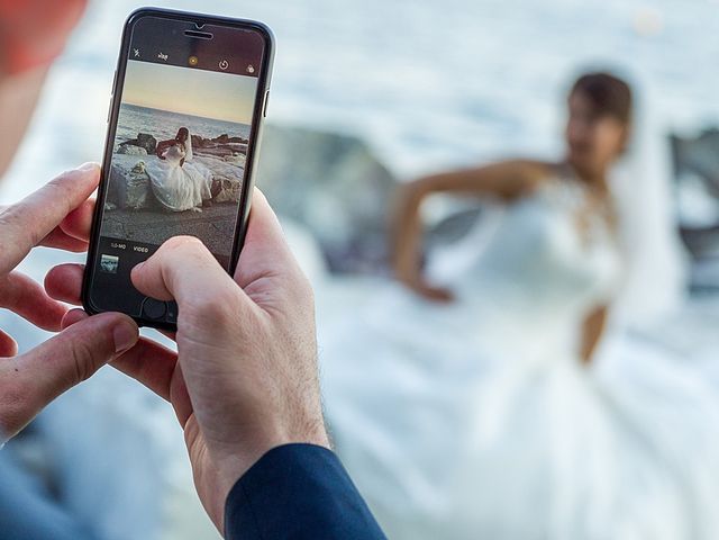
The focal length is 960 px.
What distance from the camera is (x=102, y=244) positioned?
54cm

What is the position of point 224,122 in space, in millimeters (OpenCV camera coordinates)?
(-74, -81, 527)

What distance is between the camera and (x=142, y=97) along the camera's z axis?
21.2 inches

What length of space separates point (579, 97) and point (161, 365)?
5.60 ft

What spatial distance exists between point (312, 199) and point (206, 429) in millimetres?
2621

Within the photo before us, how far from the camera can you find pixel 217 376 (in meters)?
0.42

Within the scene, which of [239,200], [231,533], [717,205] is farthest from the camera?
[717,205]

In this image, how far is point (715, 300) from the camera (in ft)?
9.55

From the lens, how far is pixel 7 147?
747mm

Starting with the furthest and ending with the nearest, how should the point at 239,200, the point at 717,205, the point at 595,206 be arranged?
the point at 717,205 → the point at 595,206 → the point at 239,200

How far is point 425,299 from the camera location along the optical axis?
77.2 inches

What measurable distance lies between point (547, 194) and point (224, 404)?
167cm

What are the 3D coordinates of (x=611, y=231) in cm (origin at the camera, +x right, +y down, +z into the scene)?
(53, -8, 202)

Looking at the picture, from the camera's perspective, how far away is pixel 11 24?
2.17 feet

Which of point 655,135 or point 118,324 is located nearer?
point 118,324

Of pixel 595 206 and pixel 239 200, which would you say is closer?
pixel 239 200

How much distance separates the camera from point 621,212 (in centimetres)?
204

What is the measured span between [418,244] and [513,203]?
237 millimetres

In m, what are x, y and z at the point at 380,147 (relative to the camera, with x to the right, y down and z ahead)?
(0.07, -0.40, 3.20)

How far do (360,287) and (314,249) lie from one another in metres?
0.18

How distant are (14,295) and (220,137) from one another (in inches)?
5.7

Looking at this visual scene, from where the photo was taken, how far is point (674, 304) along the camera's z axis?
2662 mm

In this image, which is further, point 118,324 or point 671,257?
point 671,257
